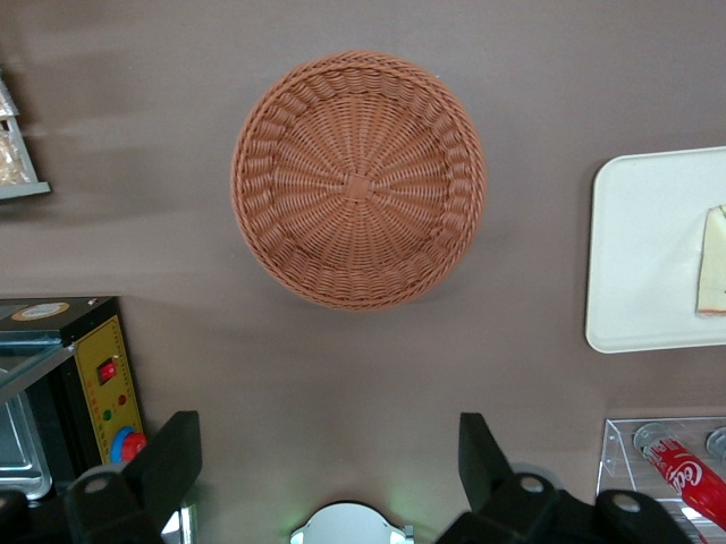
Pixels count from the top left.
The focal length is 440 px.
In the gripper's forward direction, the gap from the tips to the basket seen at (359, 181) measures 40.6 cm.
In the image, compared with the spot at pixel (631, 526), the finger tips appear higher.
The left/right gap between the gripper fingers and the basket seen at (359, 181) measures 0.6 cm right.
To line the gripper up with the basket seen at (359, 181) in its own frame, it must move 10.6 cm up.
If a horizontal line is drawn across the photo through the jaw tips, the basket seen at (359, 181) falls above it.
